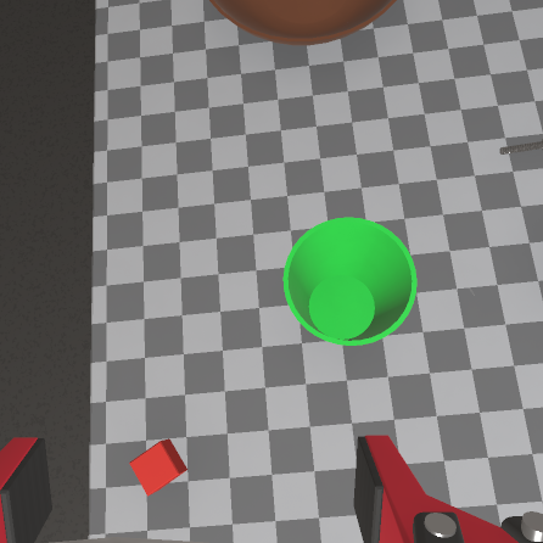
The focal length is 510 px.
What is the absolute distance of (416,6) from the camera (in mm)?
460

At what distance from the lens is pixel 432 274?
395mm

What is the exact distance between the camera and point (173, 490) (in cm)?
36.9

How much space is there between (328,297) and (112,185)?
207 millimetres

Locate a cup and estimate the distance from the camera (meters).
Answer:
(350, 281), 0.395 meters

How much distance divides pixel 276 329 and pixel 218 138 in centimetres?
17.4

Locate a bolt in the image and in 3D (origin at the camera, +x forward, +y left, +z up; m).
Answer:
[542, 145], at (0.409, -0.217, 0.101)

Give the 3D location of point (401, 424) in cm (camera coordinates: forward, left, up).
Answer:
(36.9, -9.3, -11.0)

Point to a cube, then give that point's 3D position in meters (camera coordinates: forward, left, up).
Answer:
[157, 466], at (0.349, 0.078, -0.133)

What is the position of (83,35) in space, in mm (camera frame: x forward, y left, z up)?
(1635, 603, 755)

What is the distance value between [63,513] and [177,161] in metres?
1.158

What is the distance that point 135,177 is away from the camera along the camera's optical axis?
1.435ft

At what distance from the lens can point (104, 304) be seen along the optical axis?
410 mm

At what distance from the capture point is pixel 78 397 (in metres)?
1.334

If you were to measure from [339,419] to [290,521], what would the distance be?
0.255ft

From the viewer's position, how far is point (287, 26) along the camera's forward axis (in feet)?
1.509

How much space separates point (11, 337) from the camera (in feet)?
4.561
